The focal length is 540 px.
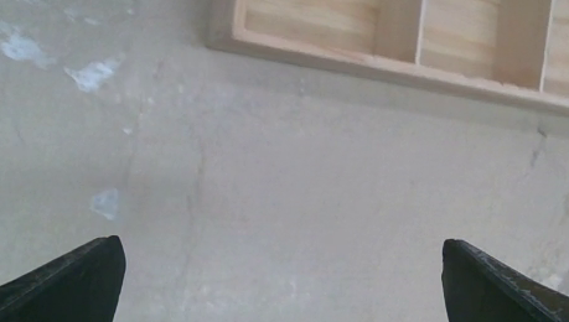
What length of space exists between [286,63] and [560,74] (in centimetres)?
24.8

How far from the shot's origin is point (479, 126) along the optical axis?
405 millimetres

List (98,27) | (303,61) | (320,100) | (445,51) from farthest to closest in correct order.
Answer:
(445,51) > (320,100) > (303,61) > (98,27)

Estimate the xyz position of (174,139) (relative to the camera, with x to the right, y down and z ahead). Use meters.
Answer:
(-0.063, -0.013, 0.311)

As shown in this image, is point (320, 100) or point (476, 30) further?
point (476, 30)

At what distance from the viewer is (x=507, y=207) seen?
0.428m

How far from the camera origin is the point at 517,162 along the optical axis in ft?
1.403

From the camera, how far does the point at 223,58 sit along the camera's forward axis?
31.8cm

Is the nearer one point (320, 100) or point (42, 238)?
point (42, 238)

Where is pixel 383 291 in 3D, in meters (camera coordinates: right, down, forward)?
(0.072, 0.095, 0.386)

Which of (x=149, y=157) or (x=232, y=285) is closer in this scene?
(x=149, y=157)

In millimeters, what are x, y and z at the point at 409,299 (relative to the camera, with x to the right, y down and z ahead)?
(94, 103, 396)

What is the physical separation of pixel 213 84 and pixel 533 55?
22.4 cm

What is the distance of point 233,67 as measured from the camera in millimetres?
321

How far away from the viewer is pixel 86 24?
0.935 ft

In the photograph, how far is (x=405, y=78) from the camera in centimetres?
33.5

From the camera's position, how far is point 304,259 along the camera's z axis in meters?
0.355

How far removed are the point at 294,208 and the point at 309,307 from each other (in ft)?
0.230

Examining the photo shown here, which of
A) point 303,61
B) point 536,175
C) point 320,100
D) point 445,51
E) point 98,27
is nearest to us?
point 98,27

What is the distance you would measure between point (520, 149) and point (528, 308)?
14.55 inches

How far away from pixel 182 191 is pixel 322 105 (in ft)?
0.345

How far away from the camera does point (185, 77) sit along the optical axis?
309mm

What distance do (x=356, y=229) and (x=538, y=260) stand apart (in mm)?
192
